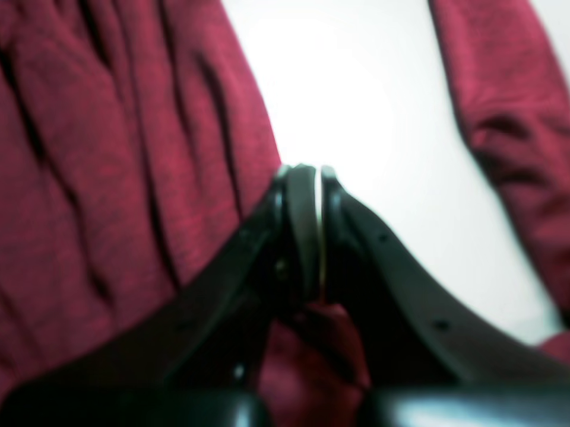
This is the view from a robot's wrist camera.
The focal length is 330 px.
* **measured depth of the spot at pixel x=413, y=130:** 13.0 cm
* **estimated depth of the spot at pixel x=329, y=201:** 9.7 cm
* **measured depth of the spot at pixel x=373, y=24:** 13.7 cm
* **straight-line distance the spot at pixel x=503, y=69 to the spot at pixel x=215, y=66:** 13.0 cm
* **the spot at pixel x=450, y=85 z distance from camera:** 14.1 cm
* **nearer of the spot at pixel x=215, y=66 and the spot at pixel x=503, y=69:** The spot at pixel x=215, y=66
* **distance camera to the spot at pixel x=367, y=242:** 7.9 cm
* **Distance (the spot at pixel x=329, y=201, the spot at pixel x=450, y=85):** 9.3 cm
